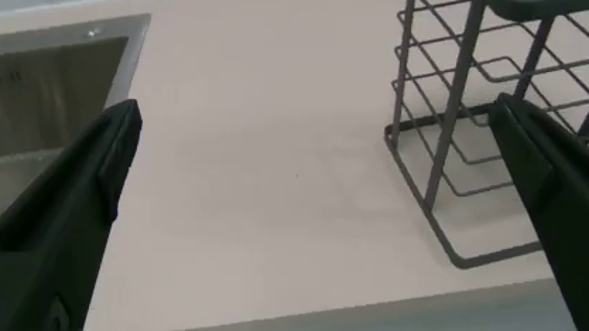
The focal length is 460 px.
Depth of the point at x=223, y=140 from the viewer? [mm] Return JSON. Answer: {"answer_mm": 458}
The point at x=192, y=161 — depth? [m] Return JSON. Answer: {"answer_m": 0.441}
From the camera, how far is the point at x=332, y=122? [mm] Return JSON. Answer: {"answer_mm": 465}
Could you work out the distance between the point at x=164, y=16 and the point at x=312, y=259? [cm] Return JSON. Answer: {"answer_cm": 45.5}
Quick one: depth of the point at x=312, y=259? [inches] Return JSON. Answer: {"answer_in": 14.2}
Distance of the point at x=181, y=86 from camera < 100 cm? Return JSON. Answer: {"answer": true}
